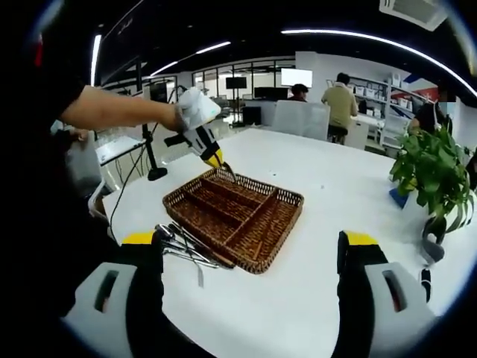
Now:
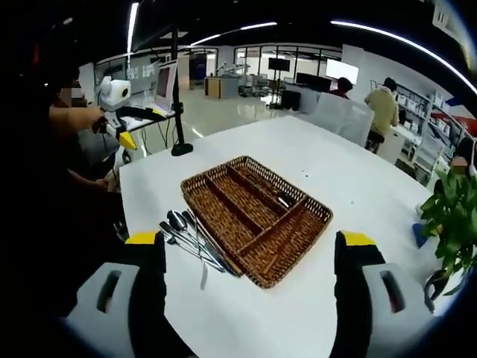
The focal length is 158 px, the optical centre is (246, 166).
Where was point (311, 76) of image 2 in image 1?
[269, 88]
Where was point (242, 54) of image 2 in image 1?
[200, 79]
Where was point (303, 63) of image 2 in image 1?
[259, 77]
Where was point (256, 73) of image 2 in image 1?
[215, 95]
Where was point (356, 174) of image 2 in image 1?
[321, 164]
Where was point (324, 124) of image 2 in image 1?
[285, 129]
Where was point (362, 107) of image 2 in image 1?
[320, 105]
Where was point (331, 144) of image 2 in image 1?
[293, 144]
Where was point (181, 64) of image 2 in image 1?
[144, 95]
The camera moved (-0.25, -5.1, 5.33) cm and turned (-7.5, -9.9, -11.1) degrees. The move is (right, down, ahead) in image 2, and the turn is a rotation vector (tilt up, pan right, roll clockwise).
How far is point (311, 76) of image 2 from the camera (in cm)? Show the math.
Same point in image 1: (269, 88)
Lens distortion: too large to triangulate
Depth by eye ≈ 420.3 cm
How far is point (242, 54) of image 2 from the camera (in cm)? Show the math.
Same point in image 1: (200, 79)
Lens distortion: too large to triangulate
Depth by eye ≈ 550.4 cm
